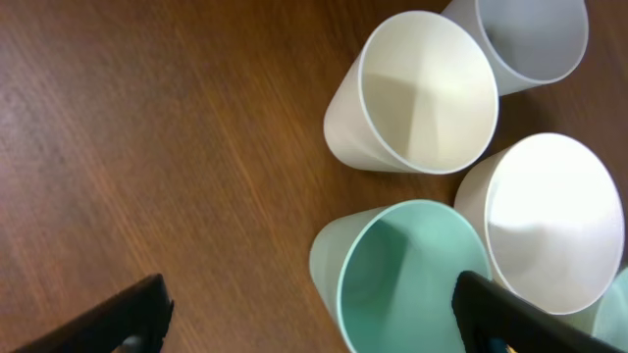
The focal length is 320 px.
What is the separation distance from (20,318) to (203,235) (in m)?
0.099

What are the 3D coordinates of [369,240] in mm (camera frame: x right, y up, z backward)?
(36, -42, -213)

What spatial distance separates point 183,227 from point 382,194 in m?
0.135

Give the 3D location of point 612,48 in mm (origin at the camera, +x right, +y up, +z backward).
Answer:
(299, 130, -318)

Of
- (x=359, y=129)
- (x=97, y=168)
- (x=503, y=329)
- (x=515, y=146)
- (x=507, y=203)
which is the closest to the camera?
(x=503, y=329)

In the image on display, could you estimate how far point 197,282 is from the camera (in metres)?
0.191

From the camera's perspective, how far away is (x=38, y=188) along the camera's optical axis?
0.571 feet

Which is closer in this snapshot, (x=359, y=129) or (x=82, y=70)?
(x=359, y=129)

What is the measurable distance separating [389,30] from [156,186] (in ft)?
0.513

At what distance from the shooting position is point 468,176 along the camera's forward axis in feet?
0.778

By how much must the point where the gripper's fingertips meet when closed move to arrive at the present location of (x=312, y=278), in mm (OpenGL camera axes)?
(-1, -30, -105)

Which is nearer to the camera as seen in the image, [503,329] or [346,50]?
[503,329]

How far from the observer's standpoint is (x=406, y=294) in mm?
192

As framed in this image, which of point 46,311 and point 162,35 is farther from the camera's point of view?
point 162,35

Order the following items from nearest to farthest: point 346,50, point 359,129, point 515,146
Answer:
point 359,129 → point 515,146 → point 346,50

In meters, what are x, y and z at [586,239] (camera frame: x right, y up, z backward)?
(0.204, -0.047, -0.237)

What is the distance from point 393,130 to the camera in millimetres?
225

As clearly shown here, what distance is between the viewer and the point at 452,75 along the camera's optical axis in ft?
0.581

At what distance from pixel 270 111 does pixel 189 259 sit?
10.7 cm

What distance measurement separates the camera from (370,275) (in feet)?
0.705

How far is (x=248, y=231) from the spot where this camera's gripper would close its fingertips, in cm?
11.5

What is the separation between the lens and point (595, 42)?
0.312 meters

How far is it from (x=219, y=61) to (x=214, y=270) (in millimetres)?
134

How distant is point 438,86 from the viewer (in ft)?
0.620

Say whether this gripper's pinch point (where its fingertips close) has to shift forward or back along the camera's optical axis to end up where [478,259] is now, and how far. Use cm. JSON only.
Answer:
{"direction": "forward", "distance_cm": 5.6}

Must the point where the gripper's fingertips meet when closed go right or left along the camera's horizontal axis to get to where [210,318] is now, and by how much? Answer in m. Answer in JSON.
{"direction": "left", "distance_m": 0.063}

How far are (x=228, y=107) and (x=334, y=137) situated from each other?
72mm
